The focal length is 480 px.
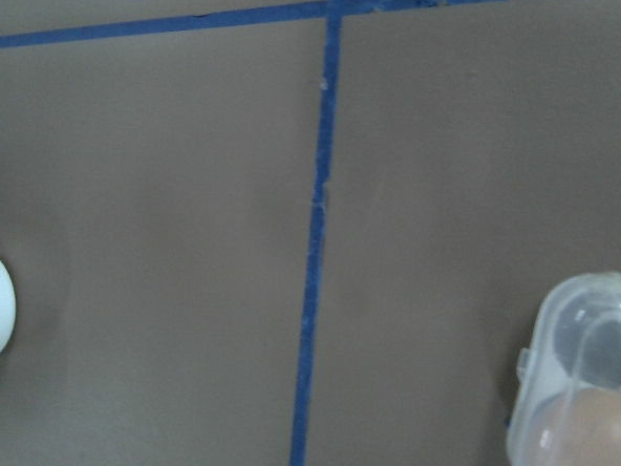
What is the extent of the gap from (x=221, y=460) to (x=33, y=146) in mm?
282

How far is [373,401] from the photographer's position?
0.279m

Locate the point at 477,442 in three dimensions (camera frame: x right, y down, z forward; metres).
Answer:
(0.089, 0.112, 0.257)

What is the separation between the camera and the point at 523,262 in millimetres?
248

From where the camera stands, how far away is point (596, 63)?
234mm

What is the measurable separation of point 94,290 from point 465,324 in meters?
0.265

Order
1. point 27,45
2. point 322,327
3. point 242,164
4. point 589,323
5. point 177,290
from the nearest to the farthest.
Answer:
point 589,323 < point 322,327 < point 242,164 < point 177,290 < point 27,45

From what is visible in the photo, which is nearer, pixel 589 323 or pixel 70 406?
pixel 589 323

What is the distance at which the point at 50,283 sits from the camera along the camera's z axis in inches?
15.01

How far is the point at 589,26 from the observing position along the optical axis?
235 millimetres

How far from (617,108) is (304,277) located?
0.185 m

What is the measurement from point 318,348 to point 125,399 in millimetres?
161

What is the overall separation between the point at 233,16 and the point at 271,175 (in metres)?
0.107

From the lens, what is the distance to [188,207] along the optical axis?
1.079 ft

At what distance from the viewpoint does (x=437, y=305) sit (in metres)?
0.264

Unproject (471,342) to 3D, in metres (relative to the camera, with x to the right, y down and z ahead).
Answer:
(0.086, 0.058, 0.258)

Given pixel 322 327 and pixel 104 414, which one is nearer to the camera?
pixel 322 327

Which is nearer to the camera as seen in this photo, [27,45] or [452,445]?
[452,445]

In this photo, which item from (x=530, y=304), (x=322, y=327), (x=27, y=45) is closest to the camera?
(x=530, y=304)

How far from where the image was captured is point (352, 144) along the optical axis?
283mm

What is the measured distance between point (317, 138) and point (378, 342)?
4.95 inches

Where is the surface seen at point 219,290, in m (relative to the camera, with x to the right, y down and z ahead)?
(-0.060, 0.038, 0.319)

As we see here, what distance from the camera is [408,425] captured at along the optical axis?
0.889 ft
